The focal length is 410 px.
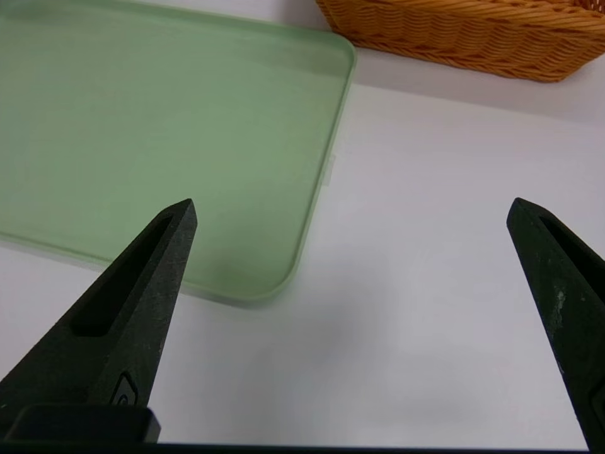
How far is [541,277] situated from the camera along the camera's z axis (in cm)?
9.8

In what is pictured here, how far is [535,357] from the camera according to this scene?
0.27 metres

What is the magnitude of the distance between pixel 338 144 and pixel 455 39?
138mm

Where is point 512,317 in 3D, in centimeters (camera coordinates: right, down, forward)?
(14.7, 6.3, 28.0)

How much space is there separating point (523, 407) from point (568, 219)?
149mm

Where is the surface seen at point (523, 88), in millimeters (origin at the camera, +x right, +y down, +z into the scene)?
(204, -128, 370)

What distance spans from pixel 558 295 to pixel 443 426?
0.652 feet

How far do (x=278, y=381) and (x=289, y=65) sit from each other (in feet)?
0.93

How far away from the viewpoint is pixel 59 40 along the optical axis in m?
0.42

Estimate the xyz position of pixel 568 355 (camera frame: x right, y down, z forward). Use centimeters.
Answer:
(5.7, 2.7, 8.5)

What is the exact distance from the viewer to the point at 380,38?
0.38 metres

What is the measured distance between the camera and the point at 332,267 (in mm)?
303

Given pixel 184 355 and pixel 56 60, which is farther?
pixel 56 60

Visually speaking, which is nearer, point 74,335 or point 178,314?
point 74,335

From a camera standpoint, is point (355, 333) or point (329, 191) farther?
point (329, 191)

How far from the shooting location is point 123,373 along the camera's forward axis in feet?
0.24

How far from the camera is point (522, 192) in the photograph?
1.058 ft

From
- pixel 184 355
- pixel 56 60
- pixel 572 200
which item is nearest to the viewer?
pixel 184 355

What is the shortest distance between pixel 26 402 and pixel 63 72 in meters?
0.43

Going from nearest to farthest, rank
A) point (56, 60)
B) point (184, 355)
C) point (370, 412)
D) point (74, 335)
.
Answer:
point (74, 335)
point (370, 412)
point (184, 355)
point (56, 60)

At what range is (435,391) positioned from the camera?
0.26 m

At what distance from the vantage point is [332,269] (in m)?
0.30

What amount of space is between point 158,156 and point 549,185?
32.5 cm
